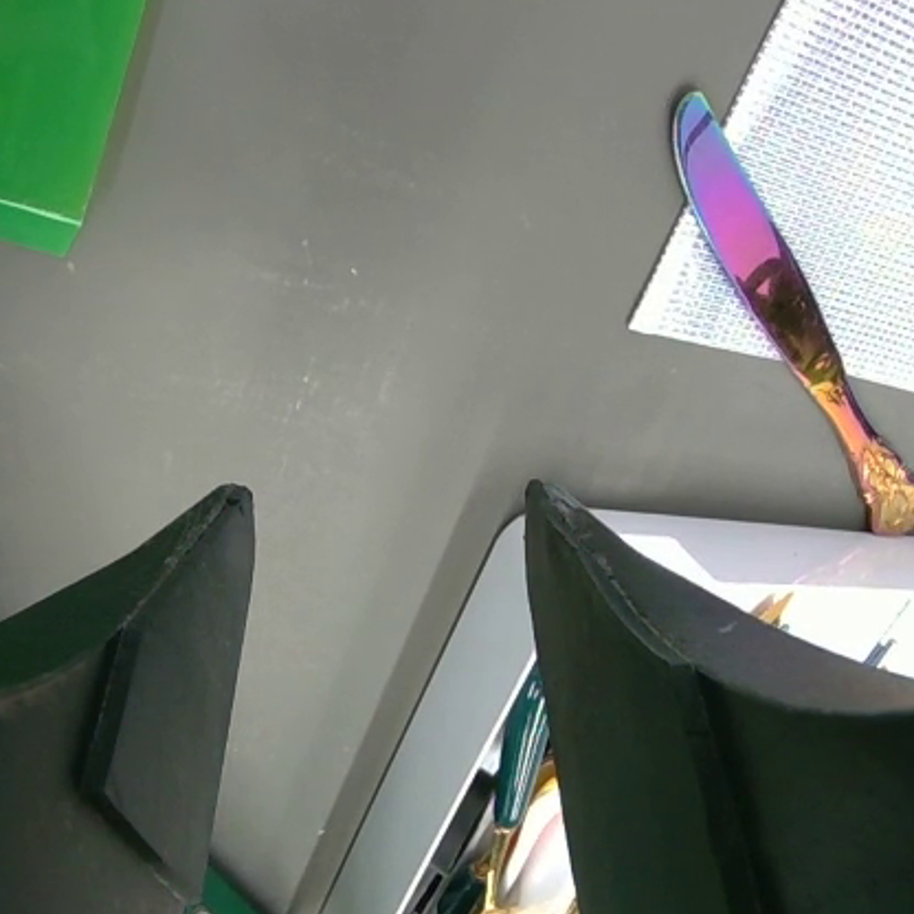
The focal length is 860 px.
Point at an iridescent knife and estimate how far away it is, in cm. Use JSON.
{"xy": [743, 236], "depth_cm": 24.1}
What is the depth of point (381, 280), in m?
0.214
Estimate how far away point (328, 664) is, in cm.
27.6
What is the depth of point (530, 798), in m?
0.303
